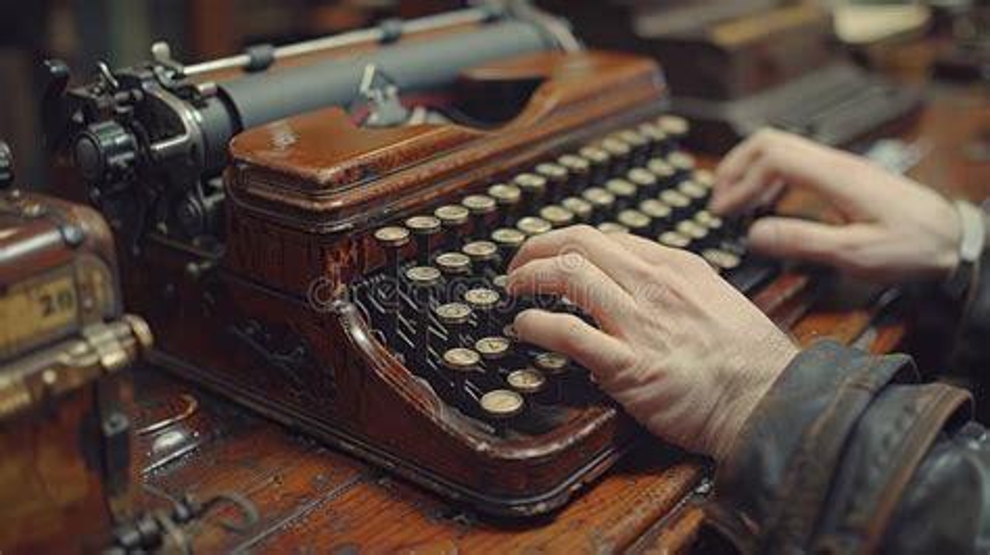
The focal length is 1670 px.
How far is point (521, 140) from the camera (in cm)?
103.0
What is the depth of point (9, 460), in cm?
72.8
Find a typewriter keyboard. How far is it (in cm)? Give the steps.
Pixel: (481, 243)
Opposite edges: (397, 355), (706, 172)
Span in pixels = sqrt((706 - 397)^2 + (355 - 172)^2) = 359 px
True span: about 20.0 cm
Distance from the camera = focal length * true span / span in pixels = 1670 * 20.0 / 359 = 93.0 cm
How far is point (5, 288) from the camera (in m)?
0.712
